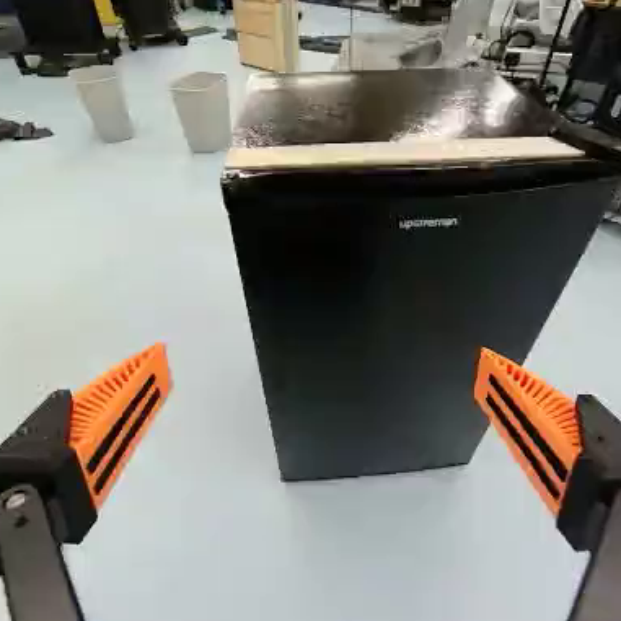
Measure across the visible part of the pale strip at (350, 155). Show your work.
Real size ≈ 43.0 cm
Edge pixels: (225, 160), (572, 147)
Apparent size = √((572 − 225)² + (160 − 147)²) = 347 px
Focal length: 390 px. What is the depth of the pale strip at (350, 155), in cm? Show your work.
Depth = focal length × real size ÷ apparent size = 390 × 43.0 ÷ 347 = 48.3 cm
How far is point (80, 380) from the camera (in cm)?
114.9
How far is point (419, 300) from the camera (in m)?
0.566
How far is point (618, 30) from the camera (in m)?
2.201
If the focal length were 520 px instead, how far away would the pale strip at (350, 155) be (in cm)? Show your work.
Depth = focal length × real size ÷ apparent size = 520 × 43.0 ÷ 347 = 64.4 cm
